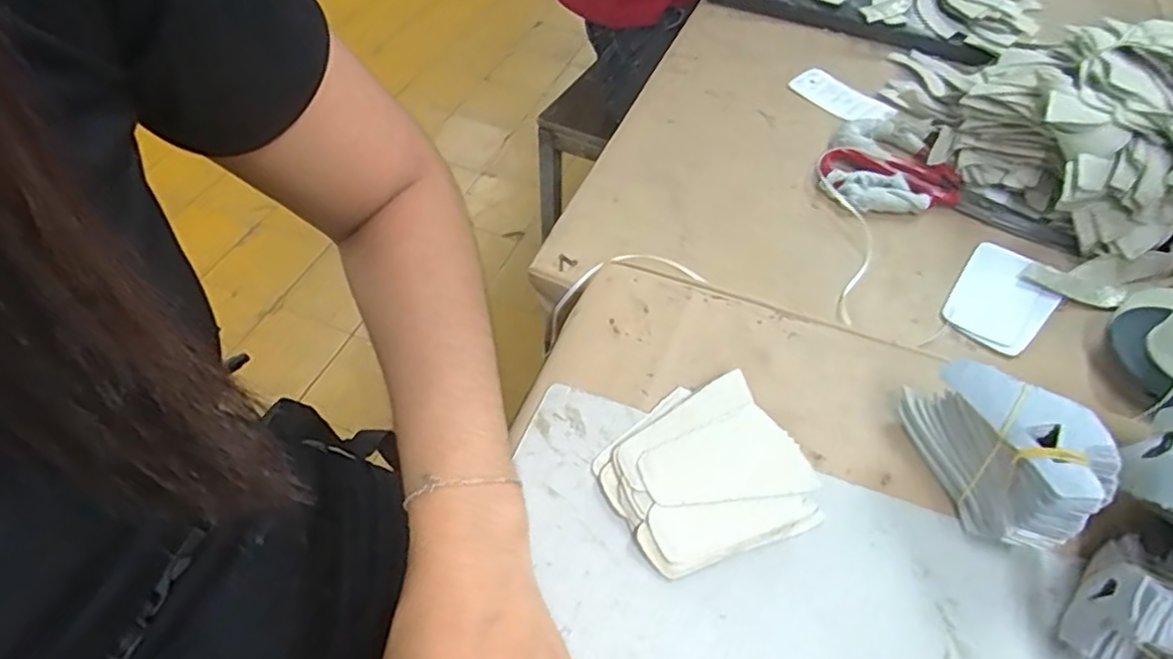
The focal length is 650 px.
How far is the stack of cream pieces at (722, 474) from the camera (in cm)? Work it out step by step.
Edge pixels: (676, 388), (779, 540)
True size ~ 10.0 cm
Apparent size = sqrt((779 - 676)**2 + (540 - 388)**2) = 184 px
Depth = focal length * true size / apparent size = 650 * 10.0 / 184 = 35.3 cm
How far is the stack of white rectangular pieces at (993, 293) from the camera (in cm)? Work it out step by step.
Edge pixels: (960, 272), (1045, 324)
True size ~ 7.6 cm
Apparent size = sqrt((1045 - 960)**2 + (324 - 272)**2) = 100 px
Depth = focal length * true size / apparent size = 650 * 7.6 / 100 = 49.4 cm
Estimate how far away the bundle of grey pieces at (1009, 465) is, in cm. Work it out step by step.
Edge pixels: (957, 359), (1066, 542)
True size ~ 11.1 cm
Apparent size = sqrt((1066 - 957)**2 + (542 - 359)**2) = 213 px
Depth = focal length * true size / apparent size = 650 * 11.1 / 213 = 33.9 cm
